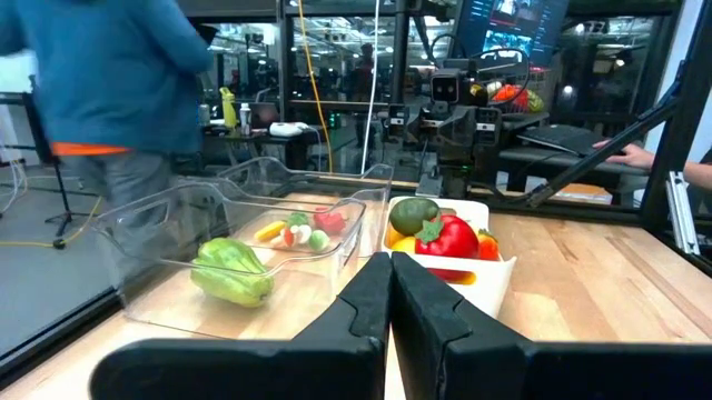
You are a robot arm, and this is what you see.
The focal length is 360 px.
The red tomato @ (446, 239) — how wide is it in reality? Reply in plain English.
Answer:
About 5.9 cm, judging by the image.
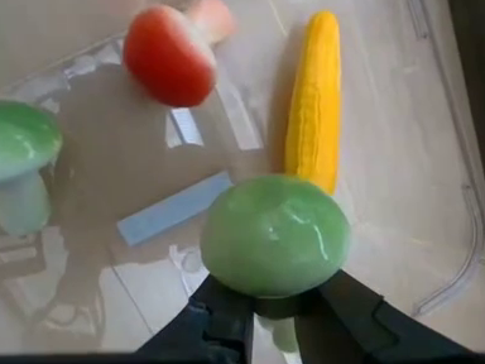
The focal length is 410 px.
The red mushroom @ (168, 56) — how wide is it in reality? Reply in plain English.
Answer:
About 2.2 cm, judging by the image.
